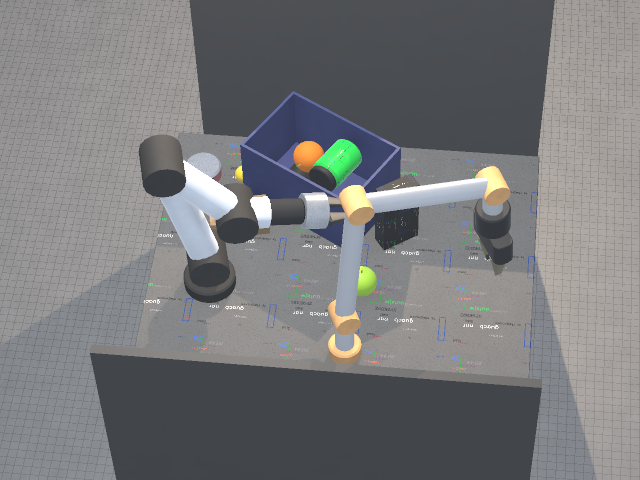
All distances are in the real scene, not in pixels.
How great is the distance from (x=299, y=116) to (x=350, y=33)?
1.094 ft

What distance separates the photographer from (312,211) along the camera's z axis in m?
3.91

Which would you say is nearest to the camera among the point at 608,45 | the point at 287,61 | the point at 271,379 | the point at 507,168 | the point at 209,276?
the point at 271,379

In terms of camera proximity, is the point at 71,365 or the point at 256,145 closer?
the point at 256,145

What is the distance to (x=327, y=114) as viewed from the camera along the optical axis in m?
4.19

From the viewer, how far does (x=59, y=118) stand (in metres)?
5.35

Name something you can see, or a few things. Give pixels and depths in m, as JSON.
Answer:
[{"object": "jar", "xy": [336, 164], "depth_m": 4.115}]

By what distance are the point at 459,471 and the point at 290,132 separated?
96.4cm

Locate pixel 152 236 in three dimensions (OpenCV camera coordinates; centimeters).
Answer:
(-46.1, -1.0, 507.2)

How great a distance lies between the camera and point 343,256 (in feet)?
12.14

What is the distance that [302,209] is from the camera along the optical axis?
3915 millimetres

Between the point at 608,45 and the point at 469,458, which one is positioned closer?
the point at 469,458

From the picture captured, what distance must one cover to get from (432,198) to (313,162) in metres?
0.59

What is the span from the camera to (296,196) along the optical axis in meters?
4.13

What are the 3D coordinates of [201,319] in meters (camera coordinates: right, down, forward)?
(-0.260, 0.174, 4.042)

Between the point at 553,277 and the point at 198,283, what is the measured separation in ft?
4.25

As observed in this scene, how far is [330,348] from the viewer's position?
394.6 cm

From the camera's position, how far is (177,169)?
3722mm
